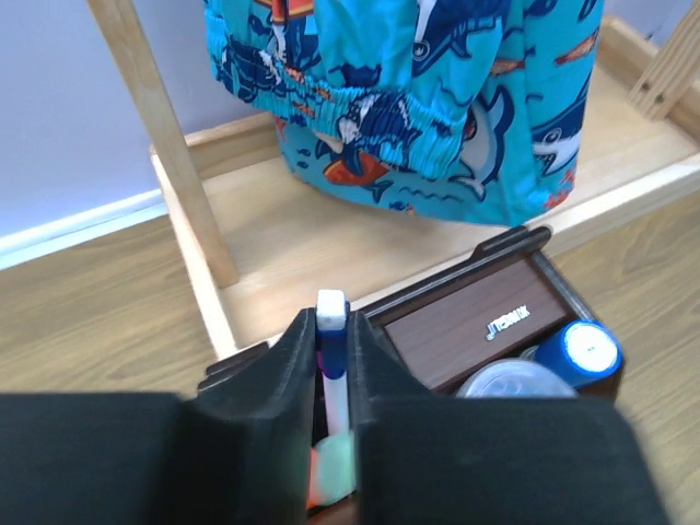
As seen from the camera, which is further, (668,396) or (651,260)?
(651,260)

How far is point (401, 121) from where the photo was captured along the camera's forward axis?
0.748 feet

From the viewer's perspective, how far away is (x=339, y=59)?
20.7 centimetres

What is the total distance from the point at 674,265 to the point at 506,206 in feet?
0.799

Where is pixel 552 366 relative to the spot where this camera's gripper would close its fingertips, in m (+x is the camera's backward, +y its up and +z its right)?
(-0.051, -0.028, 0.101)

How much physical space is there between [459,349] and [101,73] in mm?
332

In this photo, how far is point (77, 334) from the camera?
13.68 inches

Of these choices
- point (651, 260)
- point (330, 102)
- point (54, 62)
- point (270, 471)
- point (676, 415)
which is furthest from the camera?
point (651, 260)

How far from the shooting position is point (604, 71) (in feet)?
1.776

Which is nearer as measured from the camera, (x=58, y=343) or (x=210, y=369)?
(x=210, y=369)

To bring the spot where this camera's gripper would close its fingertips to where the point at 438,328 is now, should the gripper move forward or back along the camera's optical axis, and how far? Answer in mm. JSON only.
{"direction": "forward", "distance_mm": 70}

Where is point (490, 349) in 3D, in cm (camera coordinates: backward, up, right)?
(-21.4, -4.1, 6.9)

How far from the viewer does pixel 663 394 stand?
336mm

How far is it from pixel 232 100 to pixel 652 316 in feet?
1.394

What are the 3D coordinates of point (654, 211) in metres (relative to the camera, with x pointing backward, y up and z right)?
(-0.432, 0.057, 0.308)

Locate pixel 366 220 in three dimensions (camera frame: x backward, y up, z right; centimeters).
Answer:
(-40.8, 4.5, 1.3)

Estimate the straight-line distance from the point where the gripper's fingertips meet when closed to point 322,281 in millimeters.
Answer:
226

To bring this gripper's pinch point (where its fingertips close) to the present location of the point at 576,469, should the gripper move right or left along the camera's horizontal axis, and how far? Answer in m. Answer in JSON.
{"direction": "right", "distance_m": 0.022}

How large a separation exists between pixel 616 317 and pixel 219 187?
1.266 ft

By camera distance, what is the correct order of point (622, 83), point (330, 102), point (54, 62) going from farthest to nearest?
point (622, 83) → point (54, 62) → point (330, 102)

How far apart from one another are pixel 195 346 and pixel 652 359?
0.376m

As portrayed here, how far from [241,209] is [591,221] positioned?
0.317 meters

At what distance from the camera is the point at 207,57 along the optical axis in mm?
351

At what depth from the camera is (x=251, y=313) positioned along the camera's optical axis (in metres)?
0.357

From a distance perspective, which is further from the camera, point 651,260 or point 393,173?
point 651,260

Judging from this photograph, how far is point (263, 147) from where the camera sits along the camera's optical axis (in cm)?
42.8

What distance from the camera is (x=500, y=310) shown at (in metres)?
0.225
